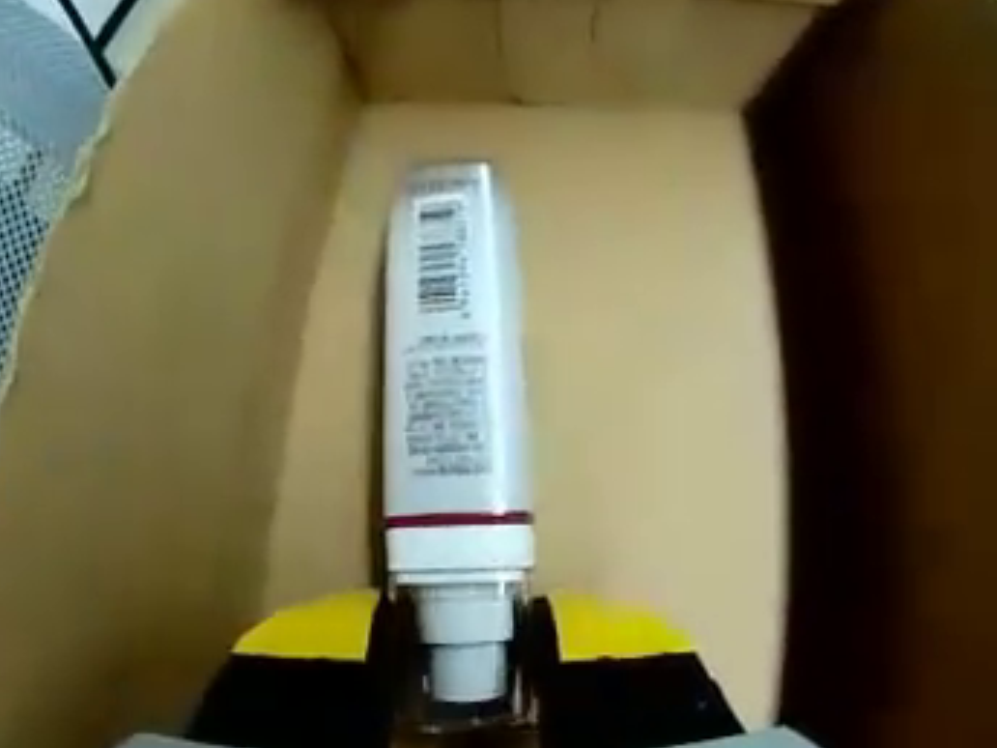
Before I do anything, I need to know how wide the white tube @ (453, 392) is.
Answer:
1.1 inches
